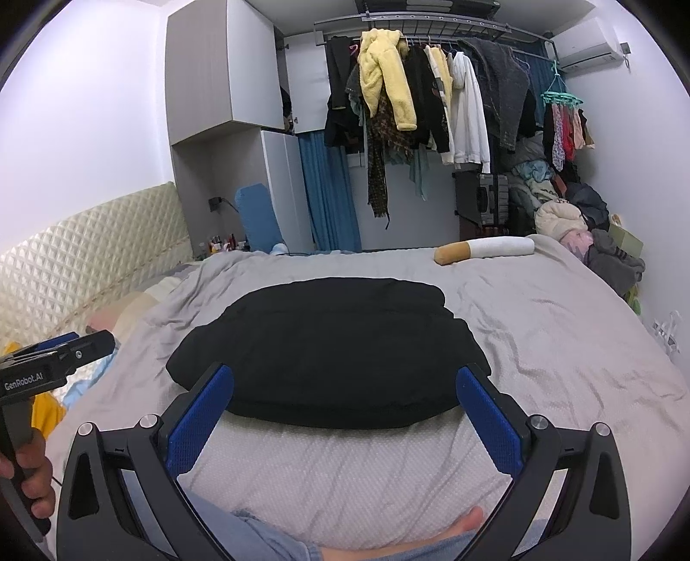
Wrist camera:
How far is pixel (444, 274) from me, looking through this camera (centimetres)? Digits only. 84.6
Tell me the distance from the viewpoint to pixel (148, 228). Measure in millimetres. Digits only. 1064
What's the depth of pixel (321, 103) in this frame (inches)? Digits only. 74.9
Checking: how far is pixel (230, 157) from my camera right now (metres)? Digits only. 1.537
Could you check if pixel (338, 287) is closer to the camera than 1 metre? yes
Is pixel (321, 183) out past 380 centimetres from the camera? no
